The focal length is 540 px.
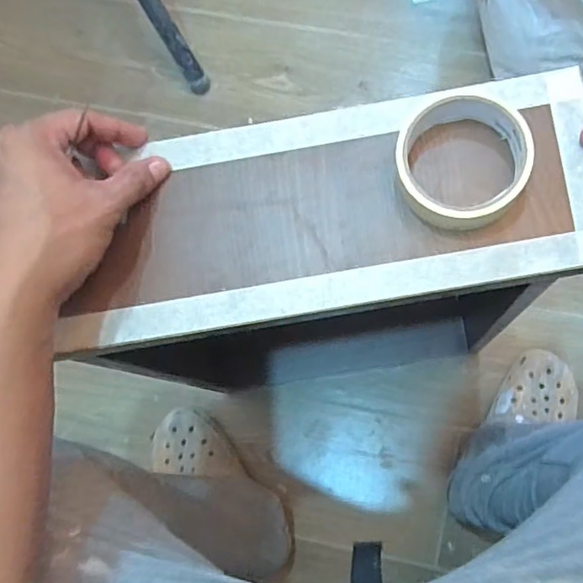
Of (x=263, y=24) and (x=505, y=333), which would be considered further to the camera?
(x=263, y=24)

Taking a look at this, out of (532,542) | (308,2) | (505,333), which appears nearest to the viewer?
(532,542)

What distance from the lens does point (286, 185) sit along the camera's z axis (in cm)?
40.5

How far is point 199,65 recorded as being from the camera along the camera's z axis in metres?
0.985

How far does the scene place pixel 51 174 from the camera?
0.362 meters

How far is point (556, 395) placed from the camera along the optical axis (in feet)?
2.314

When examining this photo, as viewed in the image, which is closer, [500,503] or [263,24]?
[500,503]

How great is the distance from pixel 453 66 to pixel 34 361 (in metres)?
0.824

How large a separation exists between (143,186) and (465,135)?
229mm

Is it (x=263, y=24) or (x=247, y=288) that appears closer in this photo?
(x=247, y=288)

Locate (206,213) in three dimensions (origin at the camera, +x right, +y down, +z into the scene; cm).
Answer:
(-5.8, -5.4, 41.2)

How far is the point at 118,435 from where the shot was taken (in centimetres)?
85.8

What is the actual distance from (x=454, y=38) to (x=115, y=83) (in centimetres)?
56.9

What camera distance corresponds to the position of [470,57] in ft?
2.997

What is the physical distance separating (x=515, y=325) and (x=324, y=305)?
516 millimetres

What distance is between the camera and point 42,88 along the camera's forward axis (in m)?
1.052

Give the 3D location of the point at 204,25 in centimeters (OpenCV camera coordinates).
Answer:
(-13.8, -44.6, 100.9)

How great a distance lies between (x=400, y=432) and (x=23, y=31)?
36.81 inches

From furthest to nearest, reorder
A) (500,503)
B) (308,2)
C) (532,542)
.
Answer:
(308,2) → (500,503) → (532,542)

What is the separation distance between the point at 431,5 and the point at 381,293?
2.508ft

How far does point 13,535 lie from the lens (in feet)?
1.030

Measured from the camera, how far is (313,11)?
0.973 metres

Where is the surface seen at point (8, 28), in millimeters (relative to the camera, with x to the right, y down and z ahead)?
(-474, -445, 1072)
